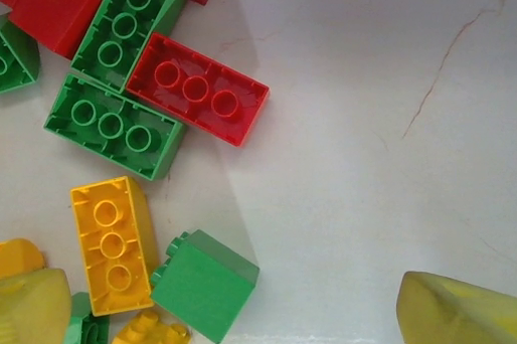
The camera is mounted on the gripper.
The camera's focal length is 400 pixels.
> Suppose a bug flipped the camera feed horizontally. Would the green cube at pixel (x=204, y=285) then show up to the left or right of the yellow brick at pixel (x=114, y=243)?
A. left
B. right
A. left
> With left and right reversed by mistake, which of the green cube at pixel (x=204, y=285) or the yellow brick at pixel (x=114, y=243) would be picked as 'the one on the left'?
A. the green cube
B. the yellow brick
A. the green cube
